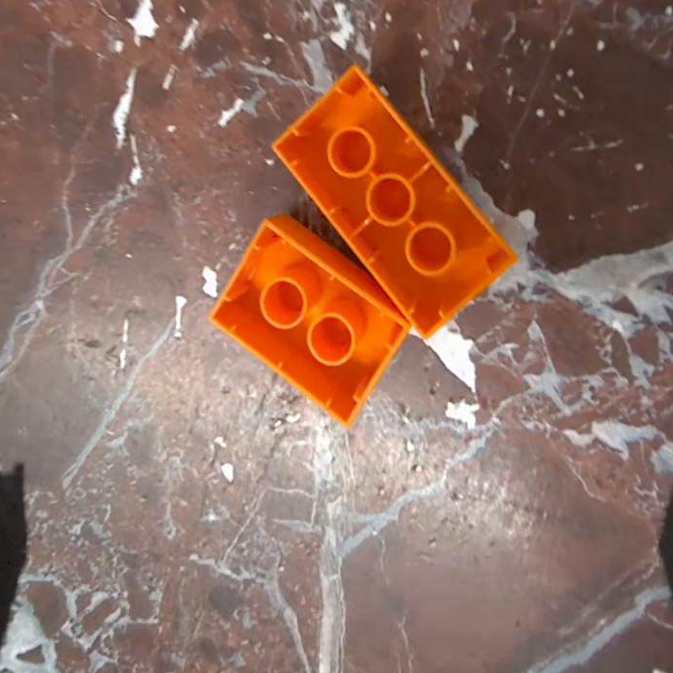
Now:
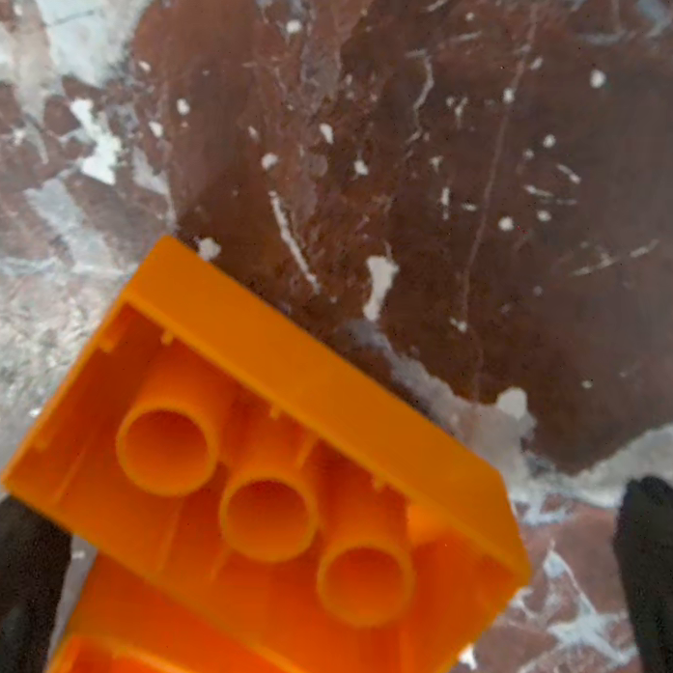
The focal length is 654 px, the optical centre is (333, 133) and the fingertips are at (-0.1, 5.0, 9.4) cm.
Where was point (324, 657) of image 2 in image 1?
[401, 290]
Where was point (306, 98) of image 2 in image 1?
[449, 25]
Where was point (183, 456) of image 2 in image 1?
[358, 157]
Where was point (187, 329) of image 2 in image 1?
[376, 91]
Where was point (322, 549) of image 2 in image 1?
[412, 225]
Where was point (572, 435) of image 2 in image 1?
[557, 247]
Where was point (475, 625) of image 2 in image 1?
[482, 283]
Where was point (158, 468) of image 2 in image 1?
[345, 161]
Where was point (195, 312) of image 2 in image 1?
[380, 92]
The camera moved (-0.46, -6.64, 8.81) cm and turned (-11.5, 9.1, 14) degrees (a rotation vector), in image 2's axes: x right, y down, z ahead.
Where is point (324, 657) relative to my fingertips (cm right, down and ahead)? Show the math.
Same point in image 1: (401, 290)
Lens distortion: small
Corrected for the turn = (401, 290) rotated by (11.5, -9.1, -14) degrees = (316, 148)
Shift in y = 148 - 657 = -509 px
Pixels from centre = 148 - 133 = 15 px
Depth = (focal length * move down - pixels from centre * move ahead) / shift = (654 * (-6.64) - 15 * 8.81) / (-509) = (-4342.56 - 132.15) / (-509) = -4474.71 / (-509) = 8.8 cm
Right of the camera: about -0.1 cm
Down from the camera: about 6.6 cm
Offset = (right, down, depth) - fingertips = (-0.1, 6.6, 8.8) - (-0.1, 5.0, 9.4) = (0.0, 1.6, -0.6) cm
If I closed now, would that point be between the fingertips? maybe
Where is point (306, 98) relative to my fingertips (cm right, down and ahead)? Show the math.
Same point in image 1: (449, 25)
Lens distortion: small
Corrected for the turn = (449, 25) rotated by (11.5, -9.1, -14) degrees = (301, -127)
Shift in y = -127 - 98 = -225 px
Pixels from centre = -127 - 133 = -260 px
Depth = (focal length * move down - pixels from centre * move ahead) / shift = (654 * (-6.64) - (-260) * 8.81) / (-225) = (-4342.56 - (-2290.6)) / (-225) = -2051.96 / (-225) = 9.1 cm
Right of the camera = (x - centre x) * depth / focal length = (306 - 333) * 9.1 / 654 = -0.4 cm
Down from the camera = (y - centre y) * depth / focal length = (98 - 133) * 9.1 / 654 = -0.5 cm
Offset = (right, down, depth) - fingertips = (-0.4, -0.5, 9.1) - (-0.1, 5.0, 9.4) = (-0.3, -5.5, -0.3) cm
If I closed now, would that point be between the fingertips? no
